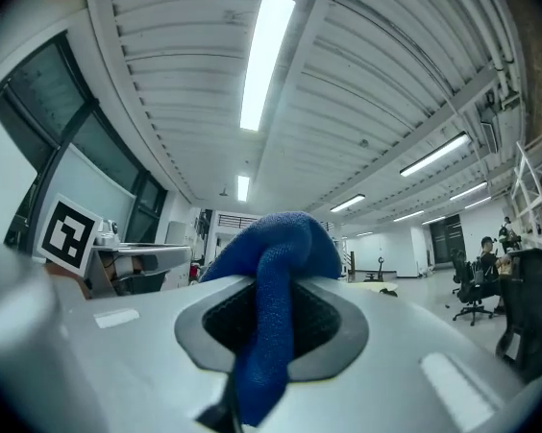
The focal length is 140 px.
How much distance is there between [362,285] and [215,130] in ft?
11.03

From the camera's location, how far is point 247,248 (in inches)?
4.01

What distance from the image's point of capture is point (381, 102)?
1.04 meters

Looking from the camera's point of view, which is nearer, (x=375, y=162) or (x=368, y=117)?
(x=368, y=117)

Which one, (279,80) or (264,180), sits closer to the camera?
(279,80)

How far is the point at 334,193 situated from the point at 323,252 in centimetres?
349.2

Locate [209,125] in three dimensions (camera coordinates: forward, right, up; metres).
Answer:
(1.591, -0.815, 1.174)

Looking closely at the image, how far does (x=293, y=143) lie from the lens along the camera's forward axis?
6.171ft

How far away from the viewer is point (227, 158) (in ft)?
7.58

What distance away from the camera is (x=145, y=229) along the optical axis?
8.602 ft

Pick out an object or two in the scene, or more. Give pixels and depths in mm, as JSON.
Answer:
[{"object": "blue cloth", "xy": [277, 242], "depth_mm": 94}]

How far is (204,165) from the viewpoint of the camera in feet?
8.28

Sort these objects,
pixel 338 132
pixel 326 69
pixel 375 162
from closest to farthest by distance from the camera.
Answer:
pixel 326 69, pixel 338 132, pixel 375 162

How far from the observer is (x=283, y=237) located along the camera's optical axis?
0.09m

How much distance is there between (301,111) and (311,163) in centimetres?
105.5

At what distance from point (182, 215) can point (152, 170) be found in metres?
1.63

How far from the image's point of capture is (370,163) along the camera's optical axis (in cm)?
212.4

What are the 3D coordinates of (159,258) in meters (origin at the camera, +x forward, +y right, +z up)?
(0.142, -0.128, -0.051)
